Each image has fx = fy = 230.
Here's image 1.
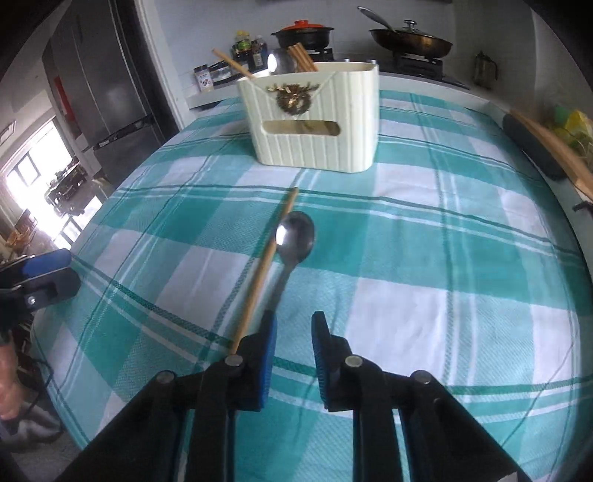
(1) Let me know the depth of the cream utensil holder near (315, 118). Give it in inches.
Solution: About 8.3 in.
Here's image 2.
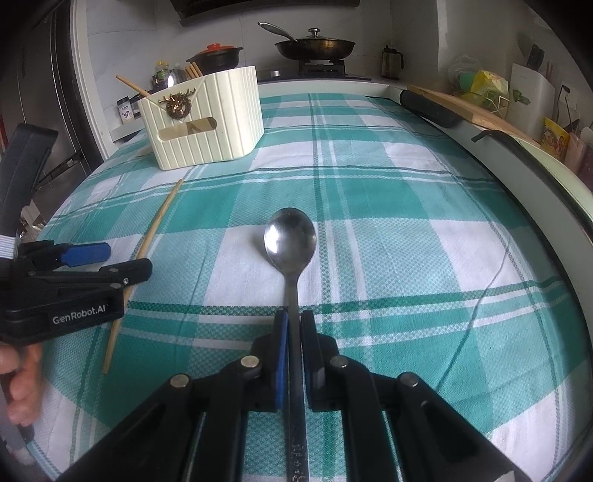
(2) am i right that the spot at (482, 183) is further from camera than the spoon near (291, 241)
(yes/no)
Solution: Yes.
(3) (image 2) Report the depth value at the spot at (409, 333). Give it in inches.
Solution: About 4.5 in.
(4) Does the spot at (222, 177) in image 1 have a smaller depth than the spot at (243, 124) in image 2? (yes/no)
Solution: No.
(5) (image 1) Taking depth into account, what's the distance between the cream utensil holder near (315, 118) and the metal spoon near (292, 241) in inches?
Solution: About 5.5 in.
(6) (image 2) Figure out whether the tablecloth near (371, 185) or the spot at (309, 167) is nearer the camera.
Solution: The tablecloth near (371, 185).
